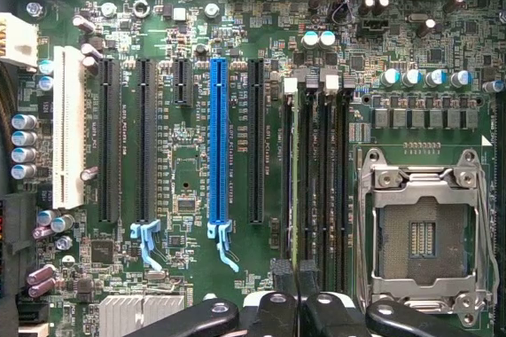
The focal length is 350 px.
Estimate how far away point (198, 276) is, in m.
0.199
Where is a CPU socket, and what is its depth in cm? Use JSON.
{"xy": [422, 221], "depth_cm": 19.9}
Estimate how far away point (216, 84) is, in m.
0.191
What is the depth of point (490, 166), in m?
0.203
